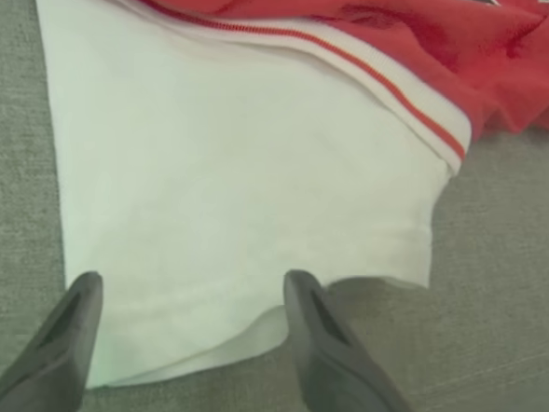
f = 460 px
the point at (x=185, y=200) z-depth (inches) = 5.1
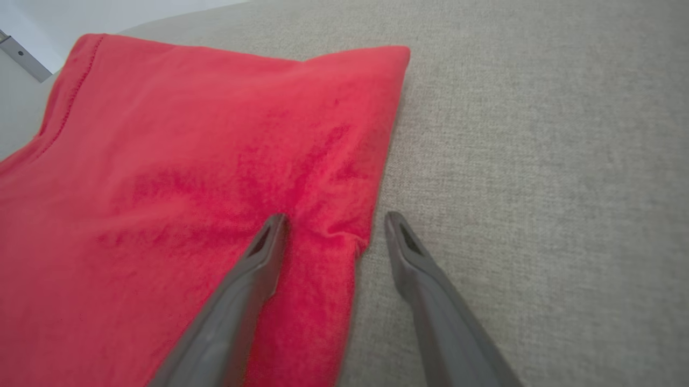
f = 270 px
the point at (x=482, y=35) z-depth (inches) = 5.7
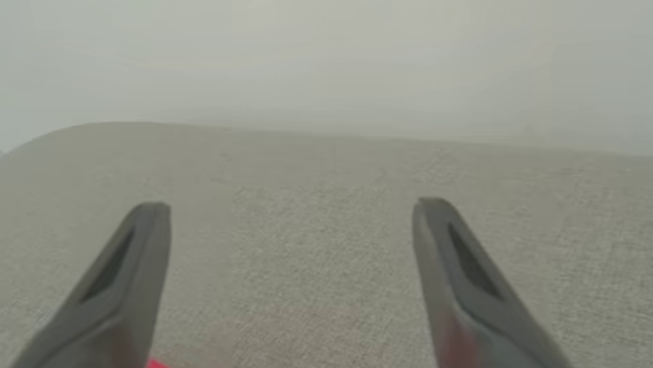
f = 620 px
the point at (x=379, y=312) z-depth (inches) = 10.5
